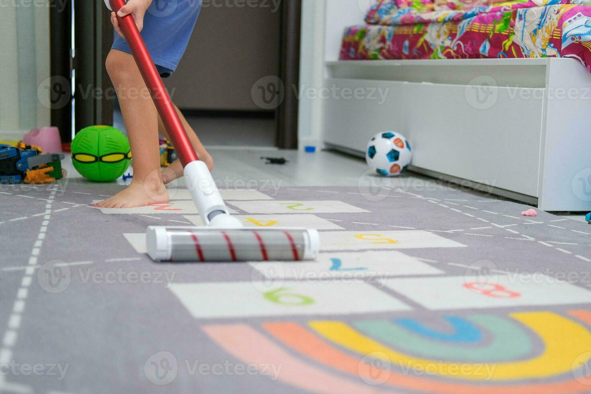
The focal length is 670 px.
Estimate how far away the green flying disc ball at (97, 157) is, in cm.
221.3
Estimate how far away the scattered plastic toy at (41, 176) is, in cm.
218.6
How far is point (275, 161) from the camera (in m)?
3.068
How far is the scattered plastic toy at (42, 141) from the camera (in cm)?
293.0
